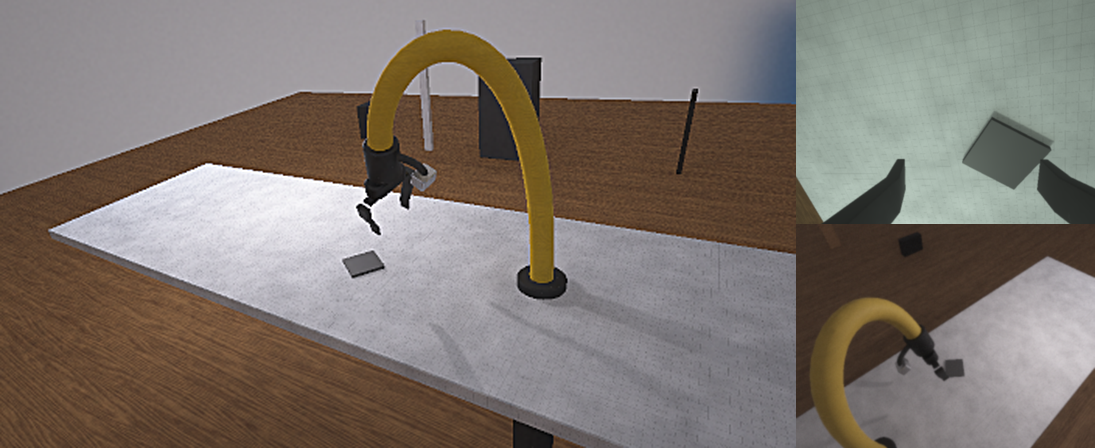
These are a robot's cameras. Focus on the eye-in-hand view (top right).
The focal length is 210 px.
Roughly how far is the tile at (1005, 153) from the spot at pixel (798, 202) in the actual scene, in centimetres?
Approx. 212.9 centimetres.
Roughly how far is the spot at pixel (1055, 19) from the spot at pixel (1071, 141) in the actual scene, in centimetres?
Approx. 13.1 centimetres.
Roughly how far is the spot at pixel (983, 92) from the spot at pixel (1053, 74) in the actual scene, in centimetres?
Approx. 6.9 centimetres.
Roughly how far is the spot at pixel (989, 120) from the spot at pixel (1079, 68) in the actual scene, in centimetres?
Approx. 10.1 centimetres.
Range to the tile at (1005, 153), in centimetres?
Approx. 25.4 centimetres.
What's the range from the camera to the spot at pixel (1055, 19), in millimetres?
Approx. 186 millimetres.
